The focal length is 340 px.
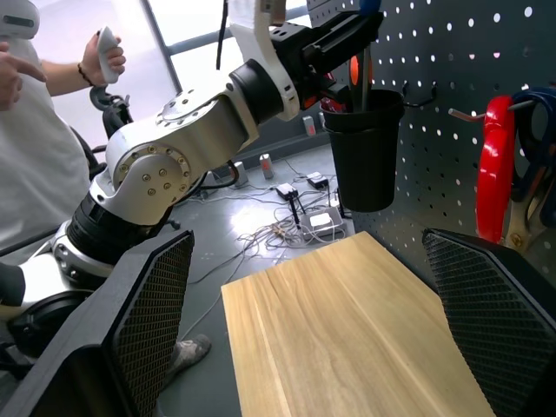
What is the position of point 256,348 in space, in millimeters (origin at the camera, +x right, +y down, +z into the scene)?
(-22, 183, 439)

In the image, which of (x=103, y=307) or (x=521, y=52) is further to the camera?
(x=521, y=52)

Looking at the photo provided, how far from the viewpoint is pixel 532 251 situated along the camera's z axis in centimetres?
29.3

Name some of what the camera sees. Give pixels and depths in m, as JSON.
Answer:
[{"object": "white shirt", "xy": [30, 165], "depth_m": 0.742}, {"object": "controller", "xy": [103, 50], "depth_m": 0.824}]

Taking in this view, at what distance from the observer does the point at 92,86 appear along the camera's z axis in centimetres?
87.3

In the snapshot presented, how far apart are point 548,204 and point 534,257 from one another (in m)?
0.10

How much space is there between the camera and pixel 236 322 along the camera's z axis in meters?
0.49

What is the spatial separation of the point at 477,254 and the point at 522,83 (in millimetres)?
234

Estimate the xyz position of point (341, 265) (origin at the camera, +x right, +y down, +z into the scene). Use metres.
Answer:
(0.110, 0.095, 0.555)

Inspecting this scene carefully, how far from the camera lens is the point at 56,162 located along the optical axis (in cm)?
79.0

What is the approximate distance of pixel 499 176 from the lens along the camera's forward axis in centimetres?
19.8

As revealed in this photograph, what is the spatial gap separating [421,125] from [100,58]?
792 mm

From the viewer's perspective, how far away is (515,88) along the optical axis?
24.9cm

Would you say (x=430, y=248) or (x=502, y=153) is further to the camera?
(x=502, y=153)

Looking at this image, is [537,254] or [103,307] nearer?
[103,307]

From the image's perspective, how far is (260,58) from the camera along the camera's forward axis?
0.24m

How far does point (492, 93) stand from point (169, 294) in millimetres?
298

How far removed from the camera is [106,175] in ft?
0.88
